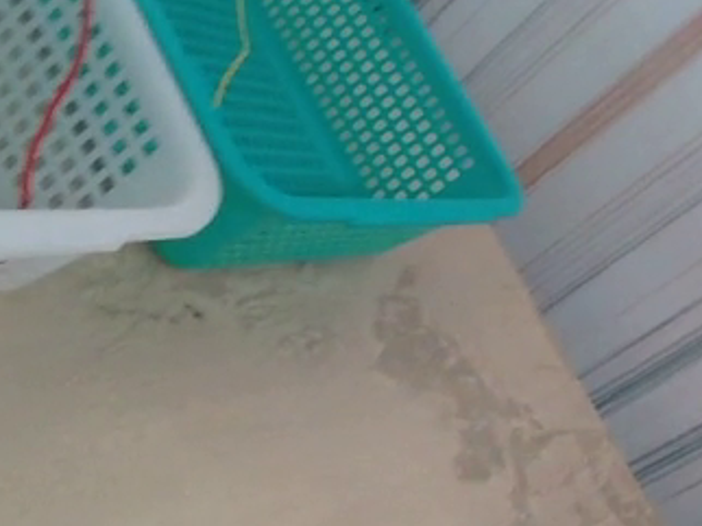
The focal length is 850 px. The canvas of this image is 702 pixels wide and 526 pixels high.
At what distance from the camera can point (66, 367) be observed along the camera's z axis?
40.2cm

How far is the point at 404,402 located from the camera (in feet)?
1.787

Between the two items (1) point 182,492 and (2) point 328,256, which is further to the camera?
(2) point 328,256

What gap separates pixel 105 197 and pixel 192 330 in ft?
0.325

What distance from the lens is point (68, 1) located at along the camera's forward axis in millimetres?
414

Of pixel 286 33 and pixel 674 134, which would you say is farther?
pixel 674 134

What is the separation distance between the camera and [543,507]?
0.575m

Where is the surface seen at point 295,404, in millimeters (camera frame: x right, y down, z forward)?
(-30, 80, 481)

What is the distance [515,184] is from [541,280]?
254 mm

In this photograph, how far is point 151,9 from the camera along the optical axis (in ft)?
1.367

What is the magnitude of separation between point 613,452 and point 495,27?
0.424 m

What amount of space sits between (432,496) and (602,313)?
0.337 m

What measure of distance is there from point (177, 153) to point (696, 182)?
504 mm

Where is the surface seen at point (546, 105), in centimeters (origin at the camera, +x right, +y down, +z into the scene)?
(18.7, -14.8, 81.0)

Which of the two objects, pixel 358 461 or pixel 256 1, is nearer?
pixel 358 461

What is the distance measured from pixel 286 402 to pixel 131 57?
0.639 ft

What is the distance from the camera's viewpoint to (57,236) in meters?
0.304

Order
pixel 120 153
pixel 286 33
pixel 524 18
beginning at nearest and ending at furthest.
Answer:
pixel 120 153 → pixel 286 33 → pixel 524 18

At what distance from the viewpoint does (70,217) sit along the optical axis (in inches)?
12.22

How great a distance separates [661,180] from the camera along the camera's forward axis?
73.7 cm

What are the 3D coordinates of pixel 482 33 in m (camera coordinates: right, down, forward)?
(0.132, -0.223, 0.851)

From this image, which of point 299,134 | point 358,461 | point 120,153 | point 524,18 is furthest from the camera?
point 524,18

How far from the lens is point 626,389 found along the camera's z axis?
2.488ft
